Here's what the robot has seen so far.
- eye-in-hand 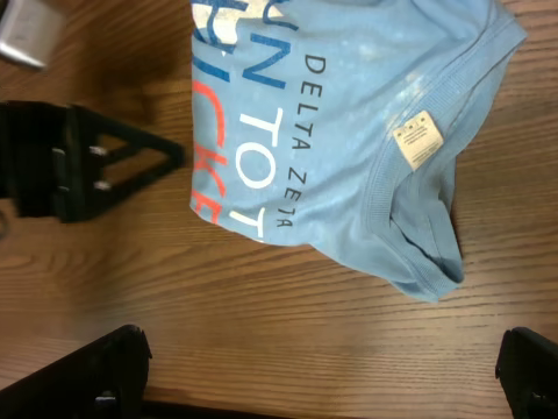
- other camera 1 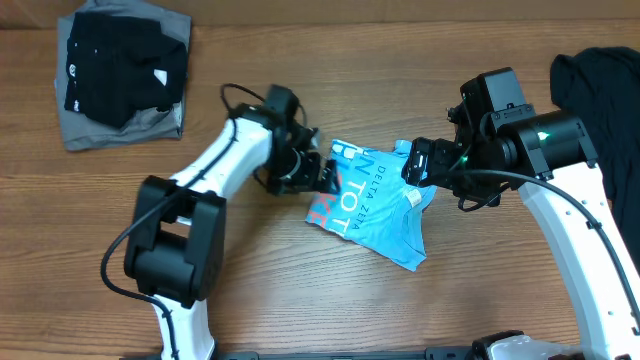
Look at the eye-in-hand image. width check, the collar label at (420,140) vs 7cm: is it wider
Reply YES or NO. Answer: NO
